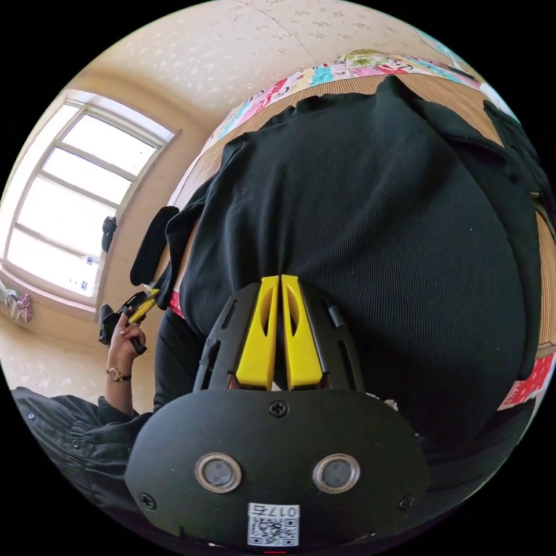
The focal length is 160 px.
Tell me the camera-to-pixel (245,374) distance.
0.060 meters
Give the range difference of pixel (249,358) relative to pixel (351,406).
0.023 meters
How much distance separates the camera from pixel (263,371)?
0.061 meters
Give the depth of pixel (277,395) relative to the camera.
0.048 meters
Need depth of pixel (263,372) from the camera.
0.061 meters
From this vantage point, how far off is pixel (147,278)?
0.589 meters
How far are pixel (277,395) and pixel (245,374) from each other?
0.018 meters
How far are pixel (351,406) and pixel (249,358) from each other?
0.045 meters
